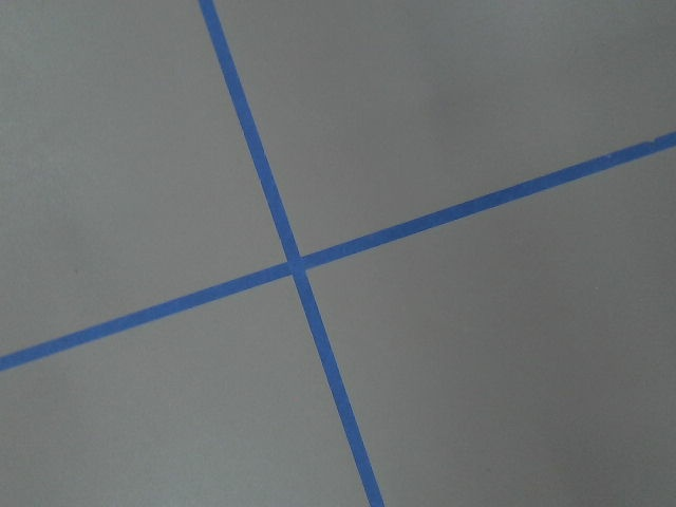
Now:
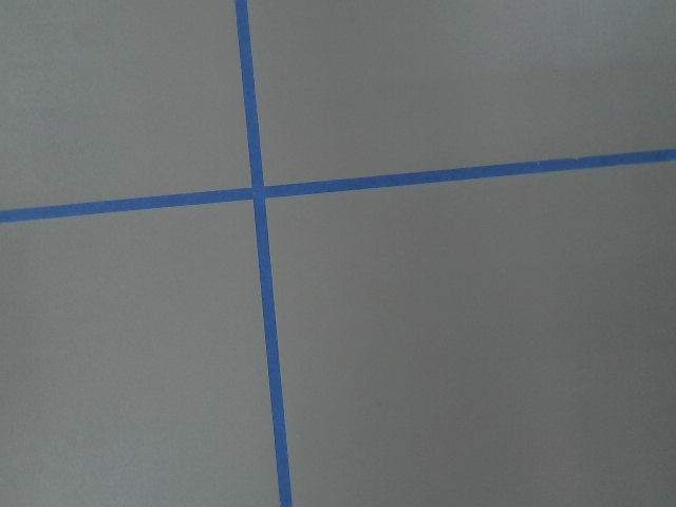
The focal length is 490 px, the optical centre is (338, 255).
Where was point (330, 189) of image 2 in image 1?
[376, 243]
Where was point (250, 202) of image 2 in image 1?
[289, 278]
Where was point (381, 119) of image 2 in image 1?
[416, 149]
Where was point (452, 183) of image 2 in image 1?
[515, 202]
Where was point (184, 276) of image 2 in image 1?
[236, 378]
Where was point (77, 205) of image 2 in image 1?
[98, 327]
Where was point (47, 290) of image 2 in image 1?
[89, 429]
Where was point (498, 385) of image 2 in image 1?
[616, 418]
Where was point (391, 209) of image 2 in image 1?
[451, 249]
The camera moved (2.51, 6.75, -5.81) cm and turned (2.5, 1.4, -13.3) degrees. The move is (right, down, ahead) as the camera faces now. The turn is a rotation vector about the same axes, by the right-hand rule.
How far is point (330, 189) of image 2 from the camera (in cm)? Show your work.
In image 1: (376, 243)
Lens distortion: small
Without the rotation = (376, 243) rotated by (-2.5, -1.4, 13.3) degrees = (363, 272)
Parallax in y = 272 − 189 = 83 px
Pixels from centre = 272 − 255 = 17 px
Depth = (focal length × move down − pixels from centre × move ahead) / parallax = (490 × 6.75 − 17 × (-5.81)) / 83 = (3307.5 − (-98.77)) / 83 = 3406.27 / 83 = 41.0 cm
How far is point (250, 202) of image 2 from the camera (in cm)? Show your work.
In image 1: (289, 278)
Lens distortion: small
Without the rotation = (289, 278) rotated by (-2.5, -1.4, 13.3) degrees = (270, 286)
Parallax in y = 286 − 202 = 84 px
Pixels from centre = 286 − 255 = 31 px
Depth = (focal length × move down − pixels from centre × move ahead) / parallax = (490 × 6.75 − 31 × (-5.81)) / 84 = (3307.5 − (-180.11)) / 84 = 3487.61 / 84 = 41.5 cm
